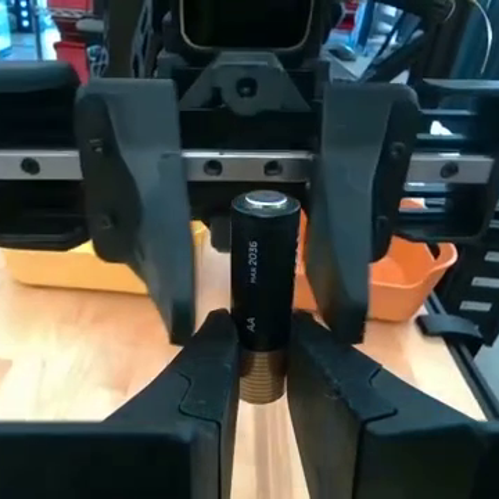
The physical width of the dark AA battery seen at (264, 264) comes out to 1.4 centimeters.
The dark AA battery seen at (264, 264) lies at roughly 9.4 centimeters from the camera.
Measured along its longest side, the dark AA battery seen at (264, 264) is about 5.1 centimeters.
